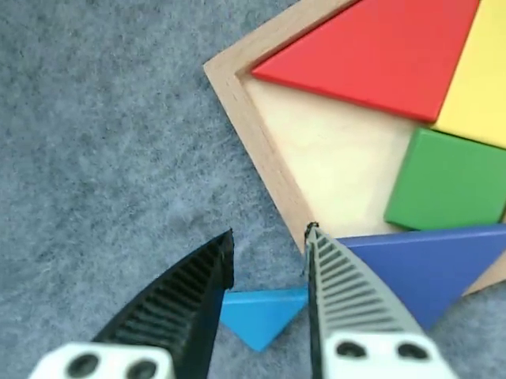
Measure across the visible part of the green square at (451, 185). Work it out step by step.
Physical size ≈ 3.2 cm
Edges: (440, 228), (464, 139)
Apparent size = √((464 - 440)² + (228 - 139)²) = 92 px
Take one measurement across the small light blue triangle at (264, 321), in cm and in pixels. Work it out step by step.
Physical size ≈ 2.2 cm
Edges: (262, 291), (266, 346)
Apparent size = √((266 - 262)² + (346 - 291)²) = 55 px
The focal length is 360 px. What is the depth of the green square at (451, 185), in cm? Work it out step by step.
Depth = focal length · physical size / apparent size = 360 · 3.2 / 92 = 12.5 cm
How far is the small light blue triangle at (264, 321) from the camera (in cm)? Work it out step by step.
Depth = focal length · physical size / apparent size = 360 · 2.2 / 55 = 14.4 cm
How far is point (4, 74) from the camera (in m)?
0.17
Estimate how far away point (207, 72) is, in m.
0.14
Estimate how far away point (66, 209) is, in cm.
16.9
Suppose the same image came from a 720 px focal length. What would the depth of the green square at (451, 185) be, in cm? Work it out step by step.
Depth = focal length · physical size / apparent size = 720 · 3.2 / 92 = 25.0 cm
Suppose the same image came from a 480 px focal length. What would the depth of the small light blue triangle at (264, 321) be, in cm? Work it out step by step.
Depth = focal length · physical size / apparent size = 480 · 2.2 / 55 = 19.2 cm
